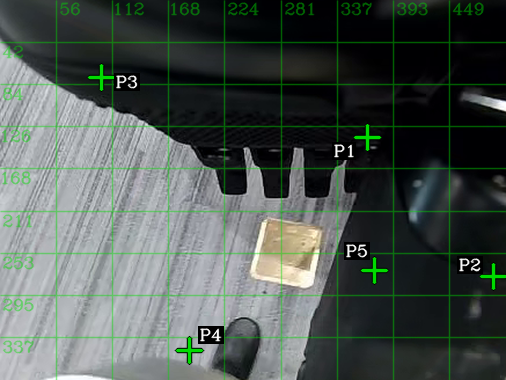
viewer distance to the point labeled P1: 3.1 in
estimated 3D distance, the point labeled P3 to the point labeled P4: 23.4 in
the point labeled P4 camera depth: 22.8 in
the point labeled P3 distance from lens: 2.6 in
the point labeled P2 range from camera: 1.9 in
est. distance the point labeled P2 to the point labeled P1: 1.6 in
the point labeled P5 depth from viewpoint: 2.3 in
